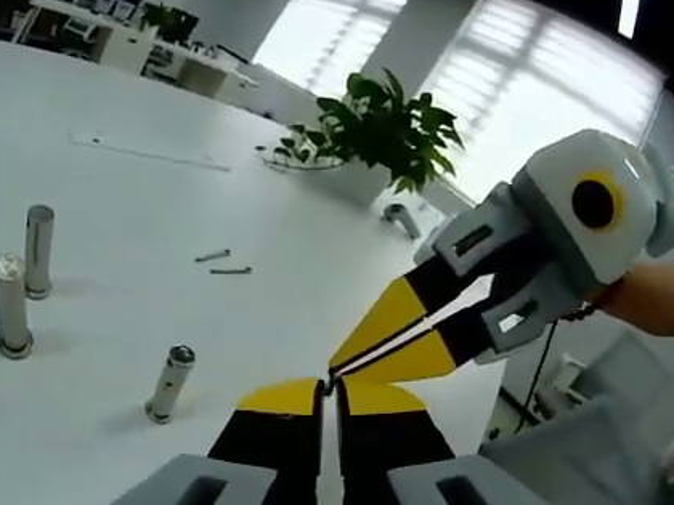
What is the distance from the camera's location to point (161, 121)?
0.593 meters

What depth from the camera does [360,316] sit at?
416 millimetres

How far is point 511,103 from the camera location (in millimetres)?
2119

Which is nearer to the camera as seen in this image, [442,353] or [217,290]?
[442,353]

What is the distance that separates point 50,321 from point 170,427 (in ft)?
0.353

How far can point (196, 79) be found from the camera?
3.035m

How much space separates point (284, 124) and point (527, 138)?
2369 millimetres

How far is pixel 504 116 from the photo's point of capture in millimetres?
2153

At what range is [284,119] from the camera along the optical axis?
334.5cm

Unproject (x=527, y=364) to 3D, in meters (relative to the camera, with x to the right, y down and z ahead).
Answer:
(1.335, 0.807, 2.029)

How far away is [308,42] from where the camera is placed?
3270mm

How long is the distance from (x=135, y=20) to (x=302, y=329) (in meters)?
5.055

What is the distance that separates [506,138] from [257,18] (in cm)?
364.8

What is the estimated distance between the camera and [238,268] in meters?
0.354

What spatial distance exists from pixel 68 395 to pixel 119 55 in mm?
2929

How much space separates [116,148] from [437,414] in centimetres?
53.8

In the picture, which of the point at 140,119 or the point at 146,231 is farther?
the point at 140,119

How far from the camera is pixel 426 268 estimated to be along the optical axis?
148 millimetres

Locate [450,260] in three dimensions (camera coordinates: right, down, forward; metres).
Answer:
(0.052, 0.004, 0.150)

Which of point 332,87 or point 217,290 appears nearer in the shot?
point 217,290

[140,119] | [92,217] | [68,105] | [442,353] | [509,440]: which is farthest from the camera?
[140,119]

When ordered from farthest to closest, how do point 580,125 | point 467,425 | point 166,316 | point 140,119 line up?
point 580,125 > point 140,119 > point 467,425 > point 166,316

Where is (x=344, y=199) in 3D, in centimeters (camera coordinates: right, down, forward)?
(1.9, -13.7, 87.3)
